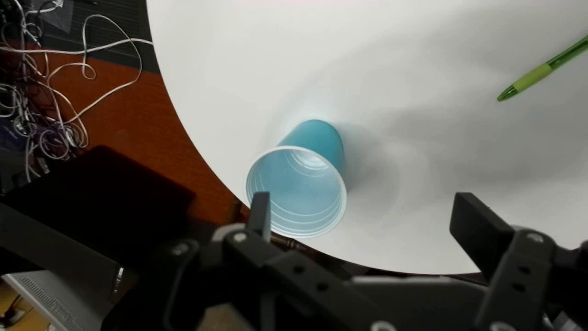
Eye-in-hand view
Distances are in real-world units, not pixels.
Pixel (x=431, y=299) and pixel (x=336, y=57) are 12 inches apart.
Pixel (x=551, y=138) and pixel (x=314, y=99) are 10 inches apart.
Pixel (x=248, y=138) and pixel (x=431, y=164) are 9 inches apart.
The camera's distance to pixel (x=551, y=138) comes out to 13 inches.
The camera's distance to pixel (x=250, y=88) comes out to 15 inches.
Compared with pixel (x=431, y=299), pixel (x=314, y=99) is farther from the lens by 11 inches.
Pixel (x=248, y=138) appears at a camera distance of 16 inches.
